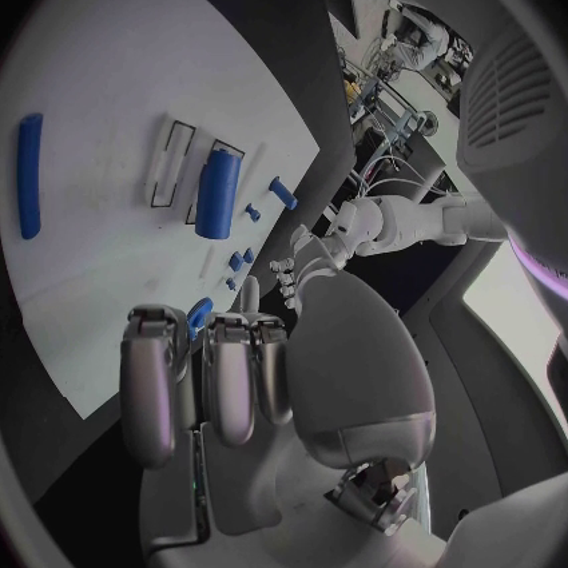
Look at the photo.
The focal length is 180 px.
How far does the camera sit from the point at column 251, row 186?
Around 215 millimeters

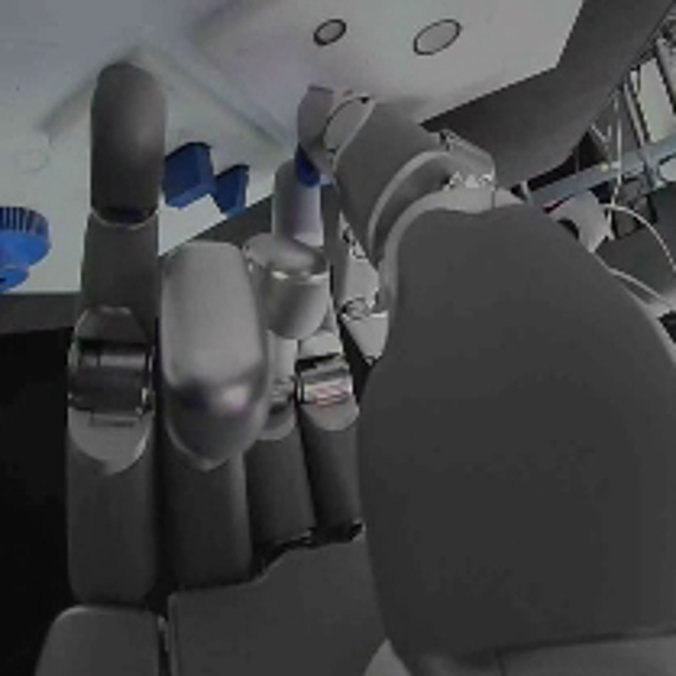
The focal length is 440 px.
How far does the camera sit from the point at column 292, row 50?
Around 141 millimeters

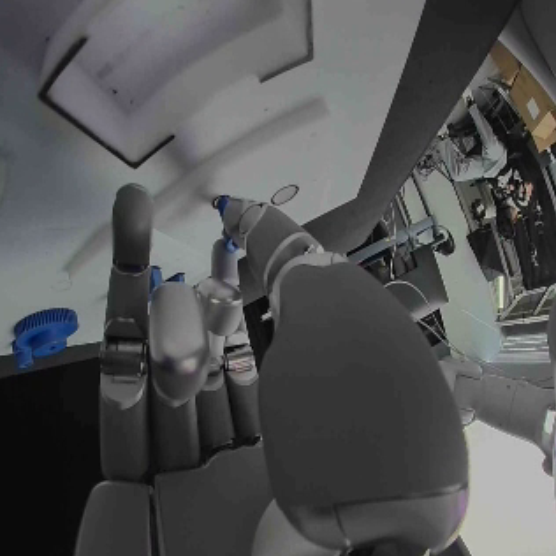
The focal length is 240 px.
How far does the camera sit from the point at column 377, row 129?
Around 154 millimeters

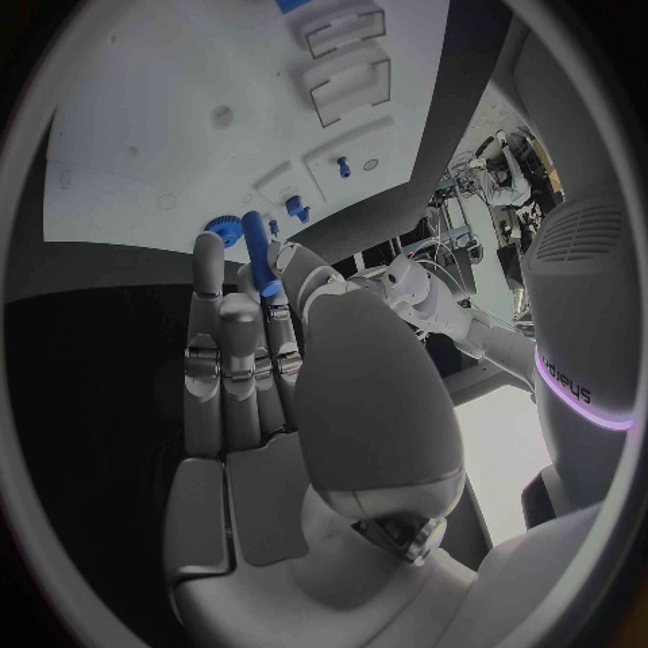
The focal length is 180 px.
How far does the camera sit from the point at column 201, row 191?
Around 156 millimeters

